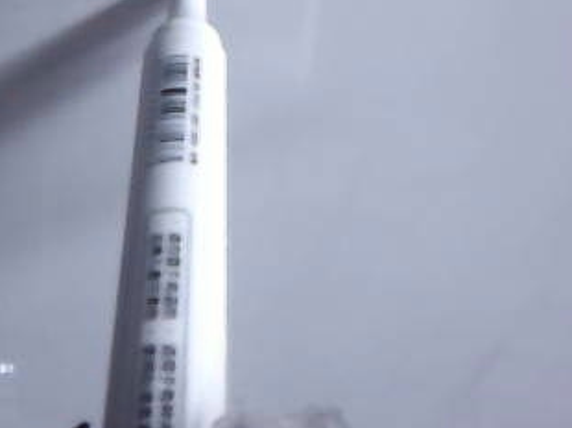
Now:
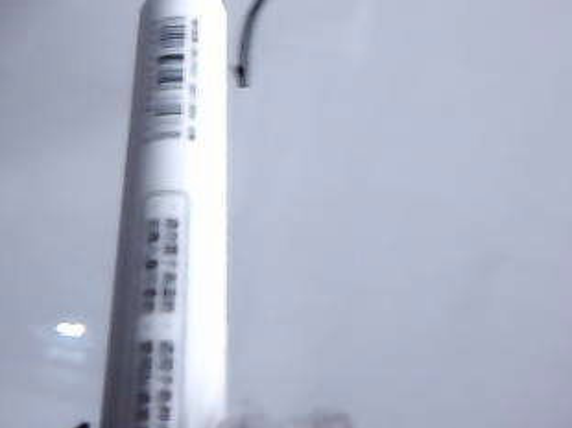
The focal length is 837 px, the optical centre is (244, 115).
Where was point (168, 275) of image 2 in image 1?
moved
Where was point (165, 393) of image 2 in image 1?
moved
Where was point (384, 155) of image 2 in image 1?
[347, 242]
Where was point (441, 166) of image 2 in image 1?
[418, 254]
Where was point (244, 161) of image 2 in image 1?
hidden
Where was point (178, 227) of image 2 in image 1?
moved
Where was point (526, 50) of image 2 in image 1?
[527, 115]
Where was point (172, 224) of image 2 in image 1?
moved
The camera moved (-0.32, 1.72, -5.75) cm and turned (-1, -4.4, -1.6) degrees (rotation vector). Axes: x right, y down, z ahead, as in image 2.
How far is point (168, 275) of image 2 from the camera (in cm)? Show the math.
In image 1: it moved, so can't triangulate
Depth ≈ 10.0 cm
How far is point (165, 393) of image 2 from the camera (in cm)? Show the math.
In image 1: it moved, so can't triangulate
Depth ≈ 9.2 cm
